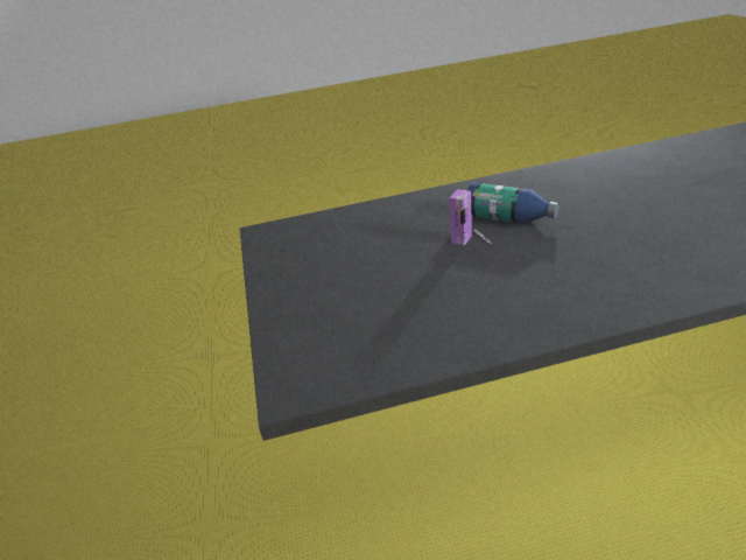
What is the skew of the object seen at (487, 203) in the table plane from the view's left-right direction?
31 degrees
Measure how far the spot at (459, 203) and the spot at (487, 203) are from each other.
0.105 meters
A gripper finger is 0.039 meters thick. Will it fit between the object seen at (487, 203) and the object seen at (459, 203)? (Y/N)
Y
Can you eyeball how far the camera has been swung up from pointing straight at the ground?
57 degrees
